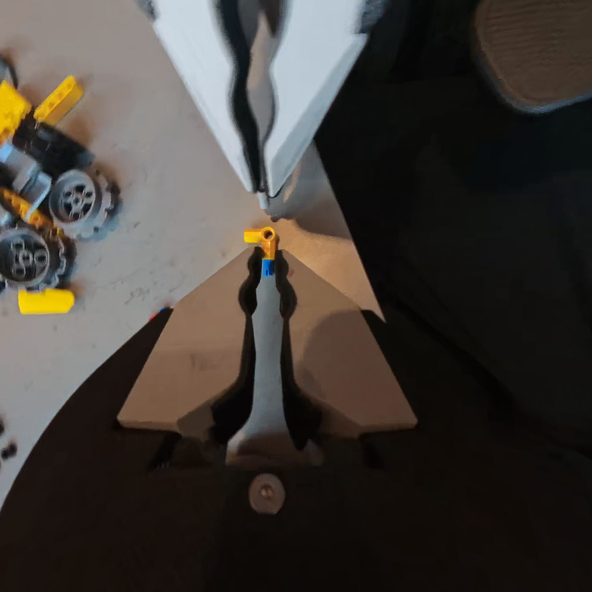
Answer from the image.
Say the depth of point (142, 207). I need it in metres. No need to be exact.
Approx. 0.16m
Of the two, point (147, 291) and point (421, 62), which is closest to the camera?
Point (147, 291)
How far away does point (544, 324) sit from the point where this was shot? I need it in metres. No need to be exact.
Approx. 0.23m
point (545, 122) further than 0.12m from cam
Yes
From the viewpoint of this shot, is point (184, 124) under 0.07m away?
No
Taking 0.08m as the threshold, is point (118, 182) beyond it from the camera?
Yes
